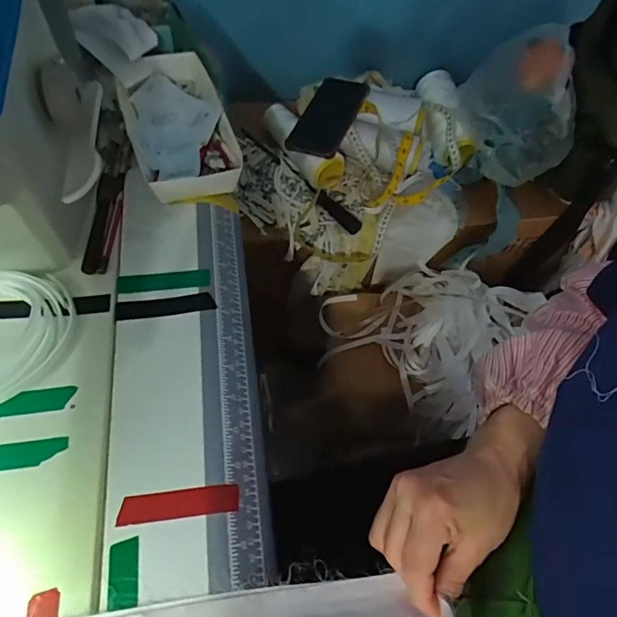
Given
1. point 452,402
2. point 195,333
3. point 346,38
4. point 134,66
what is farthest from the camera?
point 346,38

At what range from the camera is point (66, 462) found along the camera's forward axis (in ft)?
0.998

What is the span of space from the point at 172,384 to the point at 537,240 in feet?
2.164

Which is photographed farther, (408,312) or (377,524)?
(408,312)

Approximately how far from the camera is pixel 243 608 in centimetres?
27.1

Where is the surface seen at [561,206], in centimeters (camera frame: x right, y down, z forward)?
(41.1, -16.5, 72.6)

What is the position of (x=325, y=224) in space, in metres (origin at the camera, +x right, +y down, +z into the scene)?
(0.024, -0.122, 0.652)

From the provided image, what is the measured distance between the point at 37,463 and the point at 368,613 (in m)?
0.241

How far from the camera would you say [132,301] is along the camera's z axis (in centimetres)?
37.1

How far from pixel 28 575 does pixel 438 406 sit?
533 mm

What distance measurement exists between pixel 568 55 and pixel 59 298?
0.674m

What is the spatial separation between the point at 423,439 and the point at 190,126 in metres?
0.525

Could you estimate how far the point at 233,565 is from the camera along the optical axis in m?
0.282

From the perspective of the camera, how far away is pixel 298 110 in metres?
0.788

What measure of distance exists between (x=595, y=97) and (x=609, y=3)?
124mm

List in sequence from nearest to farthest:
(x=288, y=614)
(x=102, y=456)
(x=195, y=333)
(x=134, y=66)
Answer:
(x=288, y=614), (x=102, y=456), (x=195, y=333), (x=134, y=66)

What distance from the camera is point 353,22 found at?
69.0 cm

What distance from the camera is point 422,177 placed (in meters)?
0.722

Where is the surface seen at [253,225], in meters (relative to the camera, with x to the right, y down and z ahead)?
(-0.080, -0.121, 0.652)

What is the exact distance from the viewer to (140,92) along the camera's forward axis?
1.606 feet

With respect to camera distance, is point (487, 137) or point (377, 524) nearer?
point (377, 524)

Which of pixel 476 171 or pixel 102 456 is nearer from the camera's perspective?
pixel 102 456

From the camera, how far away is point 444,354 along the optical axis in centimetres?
65.0
